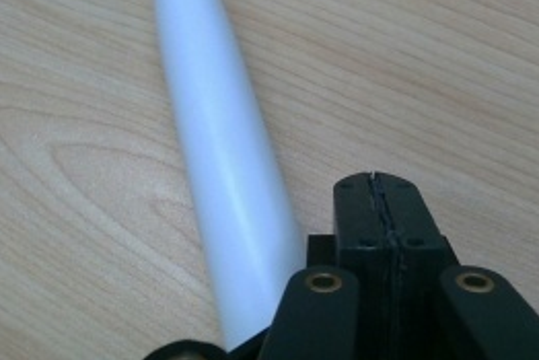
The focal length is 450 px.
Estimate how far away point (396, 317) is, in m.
0.077
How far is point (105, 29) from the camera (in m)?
0.162
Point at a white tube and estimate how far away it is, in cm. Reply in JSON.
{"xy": [247, 223], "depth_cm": 11.6}
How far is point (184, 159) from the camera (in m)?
0.135
